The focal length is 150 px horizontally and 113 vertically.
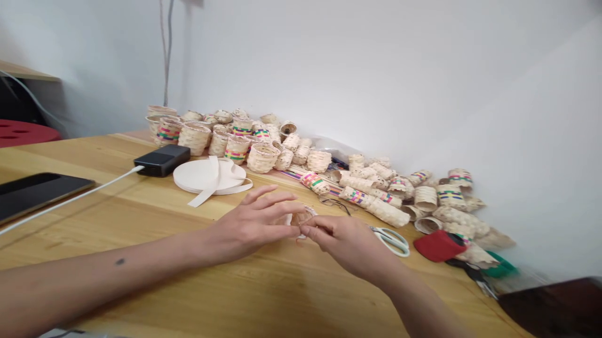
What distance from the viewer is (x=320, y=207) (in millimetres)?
437

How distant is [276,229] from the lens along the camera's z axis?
174 mm

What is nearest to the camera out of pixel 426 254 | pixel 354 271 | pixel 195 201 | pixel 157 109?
pixel 354 271

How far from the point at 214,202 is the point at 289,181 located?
24.2cm

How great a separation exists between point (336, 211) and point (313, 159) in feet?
0.85

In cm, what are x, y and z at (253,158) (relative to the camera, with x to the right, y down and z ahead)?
(-13.8, -4.6, 44.8)

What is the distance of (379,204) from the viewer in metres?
0.45

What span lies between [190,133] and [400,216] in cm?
67.3

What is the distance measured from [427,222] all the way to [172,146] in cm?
89.0

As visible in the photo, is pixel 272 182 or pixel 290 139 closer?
pixel 272 182

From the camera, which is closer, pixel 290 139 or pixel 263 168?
pixel 263 168

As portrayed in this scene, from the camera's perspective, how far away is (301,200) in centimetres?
42.7

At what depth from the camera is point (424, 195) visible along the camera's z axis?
50.7 cm

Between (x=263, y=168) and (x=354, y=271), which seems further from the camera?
(x=263, y=168)

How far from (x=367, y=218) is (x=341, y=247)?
32.9 cm

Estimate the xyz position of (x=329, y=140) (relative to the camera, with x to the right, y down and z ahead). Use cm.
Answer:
(14.5, -18.5, 71.9)

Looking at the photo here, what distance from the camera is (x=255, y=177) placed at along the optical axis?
0.46 meters

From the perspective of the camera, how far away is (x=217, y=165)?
404 millimetres

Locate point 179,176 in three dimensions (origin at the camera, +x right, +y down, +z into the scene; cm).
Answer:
(-27.3, 2.0, 33.9)

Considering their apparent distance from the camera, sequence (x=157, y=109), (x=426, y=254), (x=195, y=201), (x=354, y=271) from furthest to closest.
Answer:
(x=157, y=109) → (x=426, y=254) → (x=195, y=201) → (x=354, y=271)

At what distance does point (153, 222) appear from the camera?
9.85 inches

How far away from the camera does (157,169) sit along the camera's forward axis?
1.070ft

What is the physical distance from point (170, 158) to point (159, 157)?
2.0 cm
